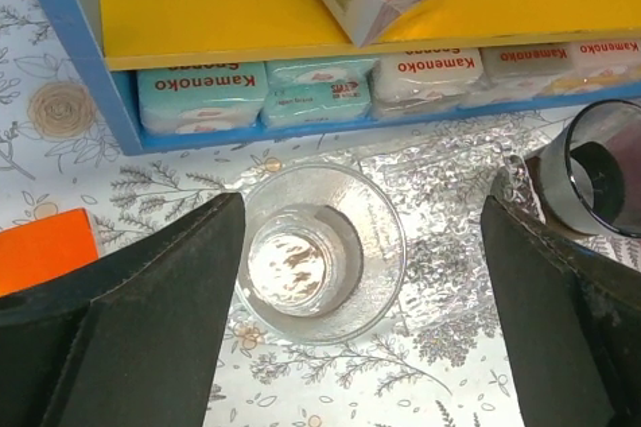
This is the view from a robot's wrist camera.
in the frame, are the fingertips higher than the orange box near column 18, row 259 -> Yes
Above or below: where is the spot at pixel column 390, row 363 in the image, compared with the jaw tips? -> Below
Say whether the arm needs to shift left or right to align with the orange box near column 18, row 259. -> Left
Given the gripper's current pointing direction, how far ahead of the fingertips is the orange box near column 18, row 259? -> 5.1 cm
